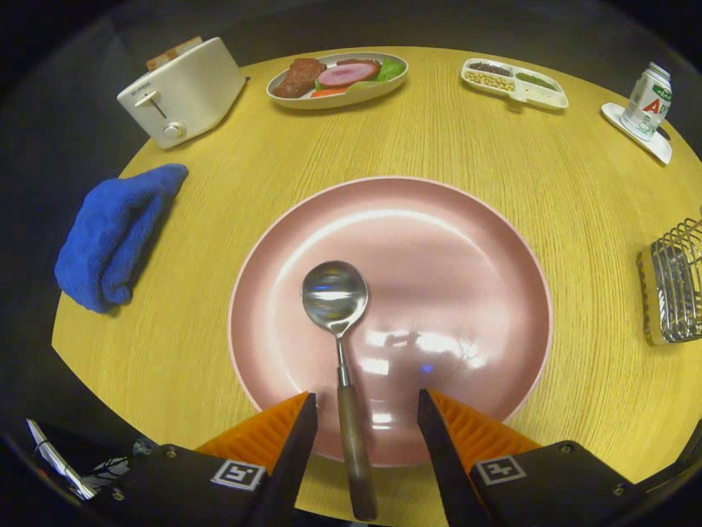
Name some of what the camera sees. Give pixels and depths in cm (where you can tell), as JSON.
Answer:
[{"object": "wire cutlery holder", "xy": [684, 283]}, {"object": "round wooden table", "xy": [221, 222], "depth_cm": 23.4}, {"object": "divided tray", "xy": [514, 82]}, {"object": "metal spoon", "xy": [337, 298], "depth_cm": 17.2}, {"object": "folded blue cloth", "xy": [117, 235]}, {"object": "pink plate", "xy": [466, 256], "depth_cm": 17.5}]

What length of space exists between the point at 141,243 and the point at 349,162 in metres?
0.21

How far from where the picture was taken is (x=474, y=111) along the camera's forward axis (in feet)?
0.80

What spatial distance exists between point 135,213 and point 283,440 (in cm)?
25.4

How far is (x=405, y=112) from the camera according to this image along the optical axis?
25.6 centimetres

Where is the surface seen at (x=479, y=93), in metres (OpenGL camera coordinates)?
(0.147, 0.238, -0.259)

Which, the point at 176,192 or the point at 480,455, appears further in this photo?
the point at 176,192

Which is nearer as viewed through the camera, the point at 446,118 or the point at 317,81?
the point at 446,118

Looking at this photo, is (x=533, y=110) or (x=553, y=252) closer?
(x=553, y=252)

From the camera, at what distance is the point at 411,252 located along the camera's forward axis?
0.18 m

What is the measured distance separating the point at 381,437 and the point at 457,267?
0.13 meters

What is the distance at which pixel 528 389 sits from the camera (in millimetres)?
117

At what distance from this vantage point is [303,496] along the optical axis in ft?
0.43

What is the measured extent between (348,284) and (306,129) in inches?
7.99

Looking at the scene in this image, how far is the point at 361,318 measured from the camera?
0.572 ft

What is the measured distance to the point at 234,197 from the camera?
24.3 centimetres

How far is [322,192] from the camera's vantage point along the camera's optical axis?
18.9cm

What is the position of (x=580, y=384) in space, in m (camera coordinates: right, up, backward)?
(0.157, -0.092, -0.131)
